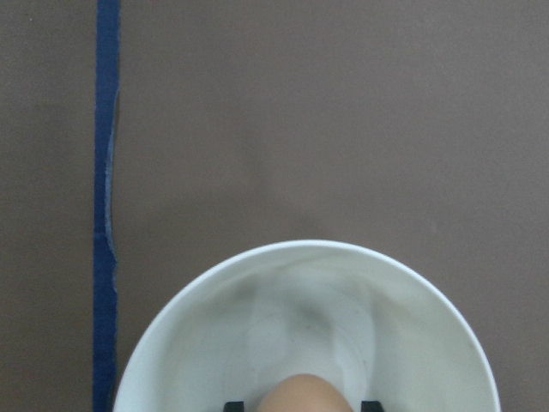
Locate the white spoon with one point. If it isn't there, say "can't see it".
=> can't see it
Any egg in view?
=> yes
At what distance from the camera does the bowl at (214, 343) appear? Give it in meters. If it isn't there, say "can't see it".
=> about 0.160 meters
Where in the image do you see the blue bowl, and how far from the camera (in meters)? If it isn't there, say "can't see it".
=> can't see it
